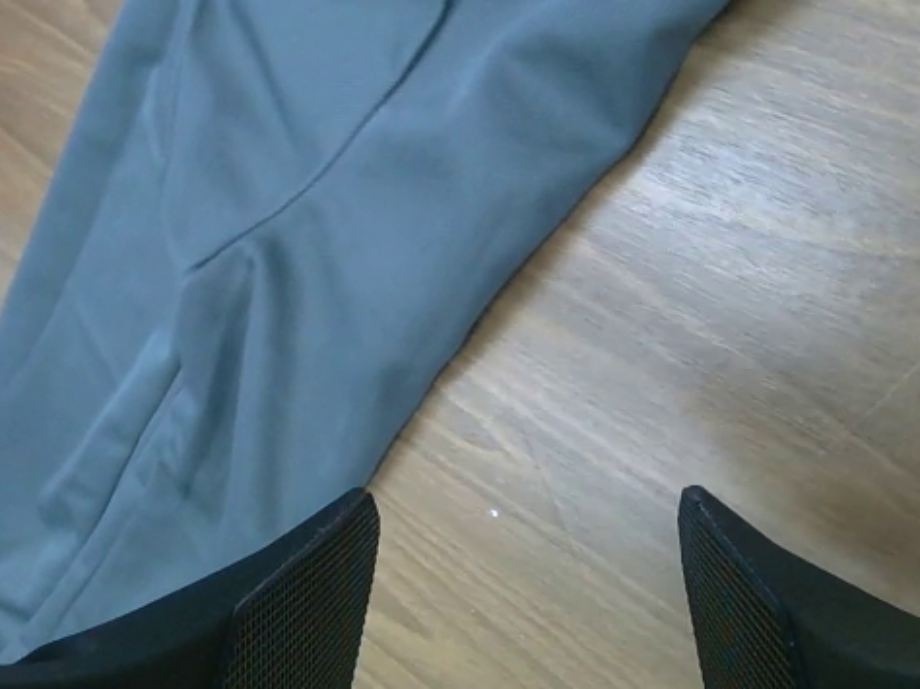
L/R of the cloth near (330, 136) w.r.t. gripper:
left
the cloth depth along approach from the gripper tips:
0.132 m
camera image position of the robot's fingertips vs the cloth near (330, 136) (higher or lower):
lower
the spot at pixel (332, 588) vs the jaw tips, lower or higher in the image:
lower
